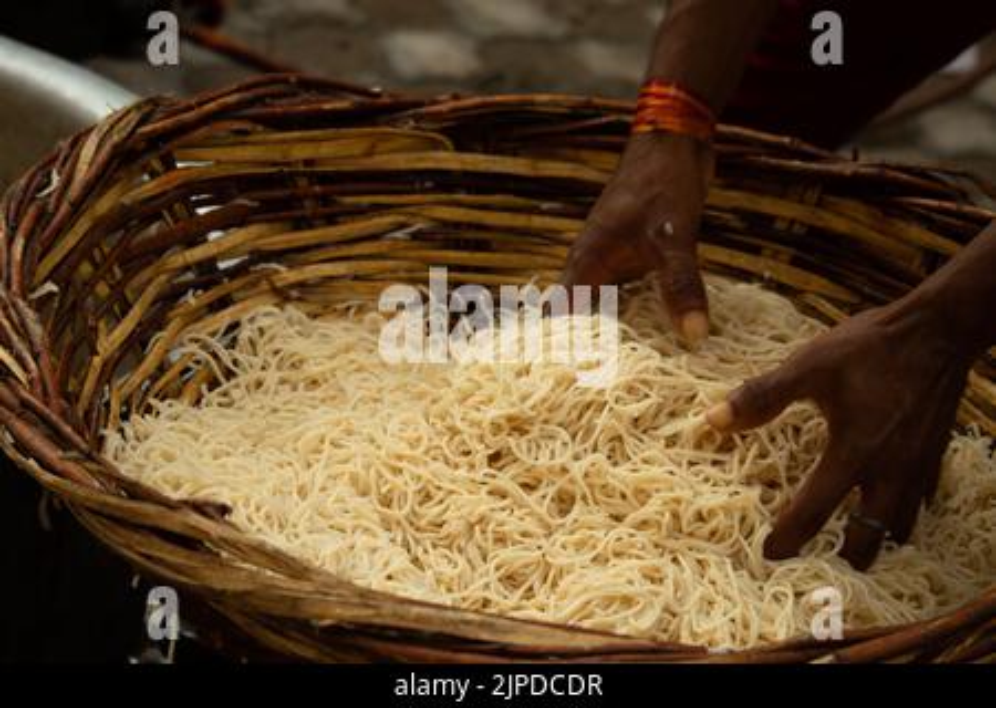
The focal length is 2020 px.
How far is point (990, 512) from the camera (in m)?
1.451
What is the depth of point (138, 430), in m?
1.464
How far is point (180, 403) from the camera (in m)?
1.528
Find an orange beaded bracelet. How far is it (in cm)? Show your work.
Location: (671, 111)
Edges: (638, 100), (713, 125)
Apparent span = √((713 − 638)² + (125 − 100)²) = 79 px
Physical span ≈ 6.0 cm
Distance from the camera = focal length × physical span ÷ apparent span = 2020 × 6.0 ÷ 79 = 153.4 cm
